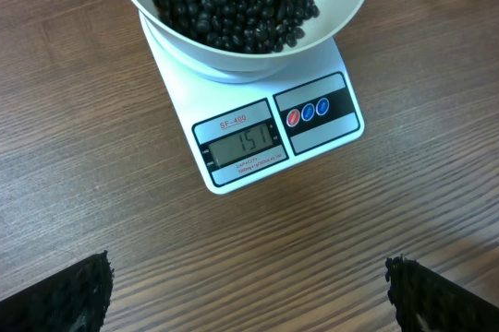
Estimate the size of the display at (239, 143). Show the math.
Actual size ≈ 5.1 cm
Opposite edges: (213, 155), (269, 132)
Size in pixels = √((269 - 213)² + (155 - 132)²) = 61 px
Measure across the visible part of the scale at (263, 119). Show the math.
Actual size ≈ 15.1 cm
Opposite edges: (173, 106), (335, 42)
Size in pixels = √((335 - 173)² + (106 - 42)²) = 174 px
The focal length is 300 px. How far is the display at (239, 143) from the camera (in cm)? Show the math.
Distance from the camera = focal length × actual size / size in pixels = 300 × 5.1 / 61 = 25.1 cm
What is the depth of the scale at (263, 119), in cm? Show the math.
Distance from the camera = focal length × actual size / size in pixels = 300 × 15.1 / 174 = 26.0 cm
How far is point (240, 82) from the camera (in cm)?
24.6
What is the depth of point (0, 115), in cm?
24.1
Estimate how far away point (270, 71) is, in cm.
23.6
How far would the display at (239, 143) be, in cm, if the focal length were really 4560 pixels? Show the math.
Distance from the camera = focal length × actual size / size in pixels = 4560 × 5.1 / 61 = 381.2 cm
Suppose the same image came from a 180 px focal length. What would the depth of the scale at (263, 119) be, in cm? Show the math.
Distance from the camera = focal length × actual size / size in pixels = 180 × 15.1 / 174 = 15.6 cm
